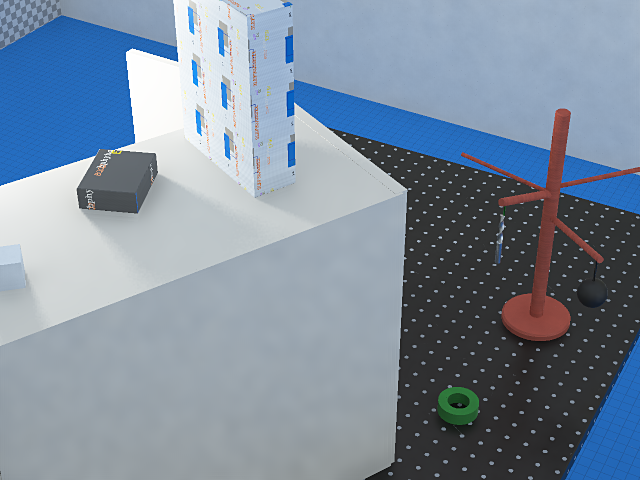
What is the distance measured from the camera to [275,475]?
147.9 centimetres

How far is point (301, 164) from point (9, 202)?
1.113 feet

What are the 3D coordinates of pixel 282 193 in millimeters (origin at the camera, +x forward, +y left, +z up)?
(1352, 43, 53)

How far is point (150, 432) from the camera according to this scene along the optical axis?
1315 millimetres

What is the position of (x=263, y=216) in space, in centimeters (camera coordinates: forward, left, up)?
(131.5, 6.3, 2.6)

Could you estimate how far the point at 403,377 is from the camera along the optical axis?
1755 mm

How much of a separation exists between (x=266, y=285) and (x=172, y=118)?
0.45 meters

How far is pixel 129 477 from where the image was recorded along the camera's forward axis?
1332 millimetres

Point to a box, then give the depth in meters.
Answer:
[239,87], 1.281 meters

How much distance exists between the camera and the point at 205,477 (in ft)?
4.61

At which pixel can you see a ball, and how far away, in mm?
[592, 292], 1648 mm

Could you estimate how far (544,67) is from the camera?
3.71 metres

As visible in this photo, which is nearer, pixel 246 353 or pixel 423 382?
pixel 246 353

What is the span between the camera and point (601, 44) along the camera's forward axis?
356.6cm

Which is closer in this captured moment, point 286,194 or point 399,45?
point 286,194

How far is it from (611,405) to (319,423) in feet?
5.22

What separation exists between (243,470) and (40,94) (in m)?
2.98

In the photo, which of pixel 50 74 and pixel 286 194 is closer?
pixel 286 194

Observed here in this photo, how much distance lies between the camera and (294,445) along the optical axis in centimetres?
147.1
